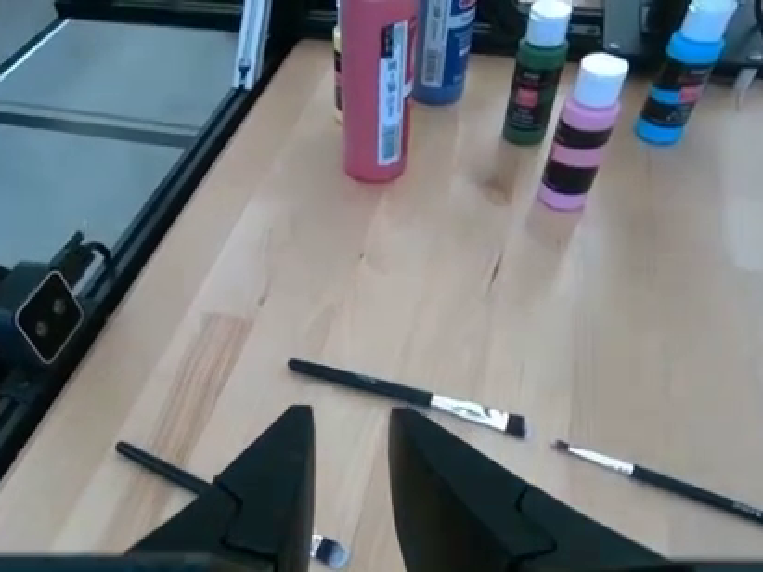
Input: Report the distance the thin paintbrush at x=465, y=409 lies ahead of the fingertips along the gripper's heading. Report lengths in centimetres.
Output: around 19.6 centimetres
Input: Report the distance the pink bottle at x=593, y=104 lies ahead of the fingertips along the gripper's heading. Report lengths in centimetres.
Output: around 29.7 centimetres
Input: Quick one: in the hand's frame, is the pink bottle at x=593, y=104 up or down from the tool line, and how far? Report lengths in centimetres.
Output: 5.5 centimetres up
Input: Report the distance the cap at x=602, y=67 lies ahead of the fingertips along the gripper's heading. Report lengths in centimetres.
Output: around 29.4 centimetres
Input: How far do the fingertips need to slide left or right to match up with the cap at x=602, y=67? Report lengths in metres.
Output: 0.169 metres to the right
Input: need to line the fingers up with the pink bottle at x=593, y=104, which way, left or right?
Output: right
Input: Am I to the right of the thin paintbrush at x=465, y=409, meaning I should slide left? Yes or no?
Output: no
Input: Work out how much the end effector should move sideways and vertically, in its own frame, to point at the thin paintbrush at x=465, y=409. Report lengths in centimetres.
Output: 7.9 centimetres to the right, 10.0 centimetres down
